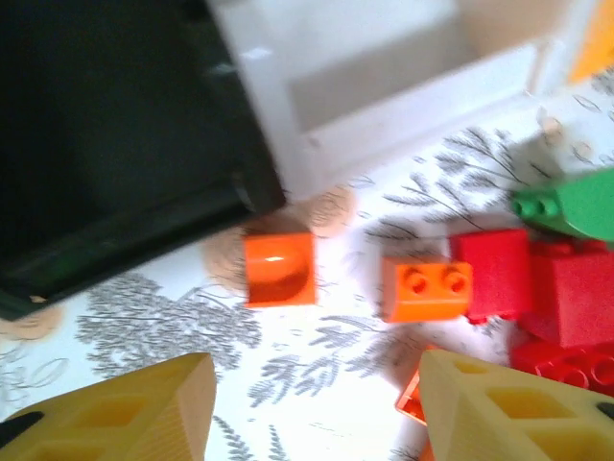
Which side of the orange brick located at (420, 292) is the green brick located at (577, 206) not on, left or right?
left
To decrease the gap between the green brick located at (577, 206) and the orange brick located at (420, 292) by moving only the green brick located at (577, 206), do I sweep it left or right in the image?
left
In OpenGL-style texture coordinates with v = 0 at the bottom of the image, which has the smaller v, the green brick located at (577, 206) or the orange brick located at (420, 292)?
the orange brick
